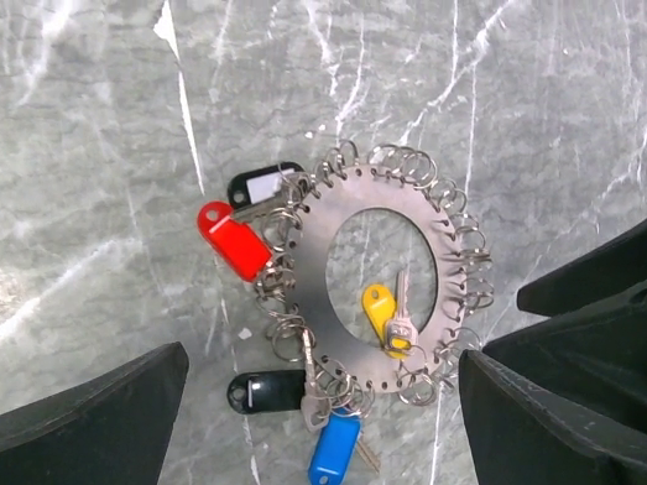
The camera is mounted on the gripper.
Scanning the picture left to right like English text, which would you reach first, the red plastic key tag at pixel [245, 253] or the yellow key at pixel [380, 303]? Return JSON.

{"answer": "the red plastic key tag"}

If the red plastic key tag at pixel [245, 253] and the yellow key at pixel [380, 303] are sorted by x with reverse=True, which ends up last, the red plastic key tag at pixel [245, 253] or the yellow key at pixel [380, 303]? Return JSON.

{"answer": "the red plastic key tag"}

